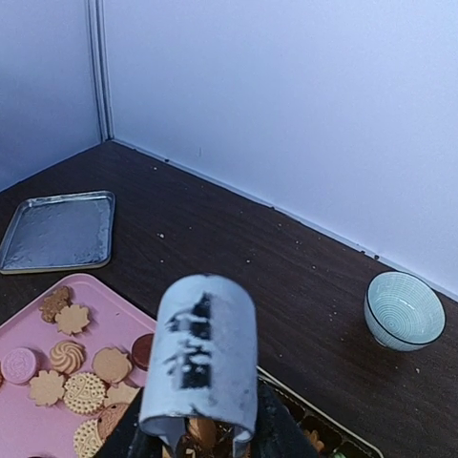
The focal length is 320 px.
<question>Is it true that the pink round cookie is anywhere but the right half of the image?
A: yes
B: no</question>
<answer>A</answer>
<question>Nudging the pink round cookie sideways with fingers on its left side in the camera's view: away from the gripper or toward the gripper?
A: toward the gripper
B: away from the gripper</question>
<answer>A</answer>
